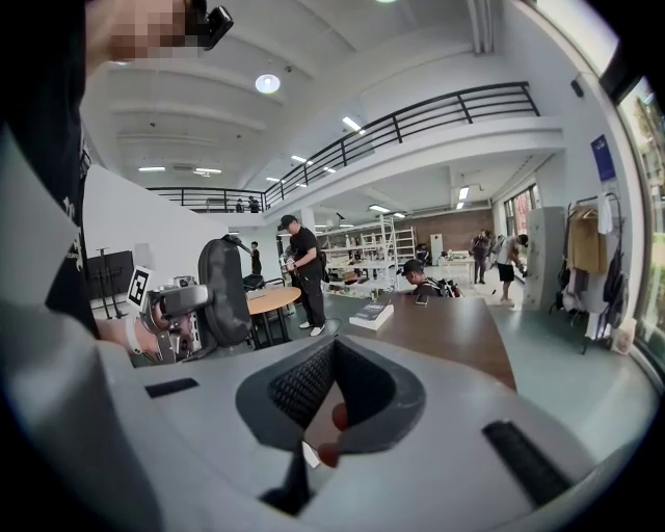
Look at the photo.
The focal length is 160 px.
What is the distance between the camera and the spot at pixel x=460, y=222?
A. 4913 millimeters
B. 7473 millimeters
A
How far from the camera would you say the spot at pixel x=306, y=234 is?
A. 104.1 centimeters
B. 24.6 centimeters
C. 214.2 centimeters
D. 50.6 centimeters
C
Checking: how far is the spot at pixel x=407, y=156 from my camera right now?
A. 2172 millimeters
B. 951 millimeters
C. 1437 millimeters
A
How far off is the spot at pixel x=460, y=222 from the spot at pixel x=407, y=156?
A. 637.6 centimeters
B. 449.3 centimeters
B
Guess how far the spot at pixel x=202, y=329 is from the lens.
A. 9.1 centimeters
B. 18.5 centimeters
B
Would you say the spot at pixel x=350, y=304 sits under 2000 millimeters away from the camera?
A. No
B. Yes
A
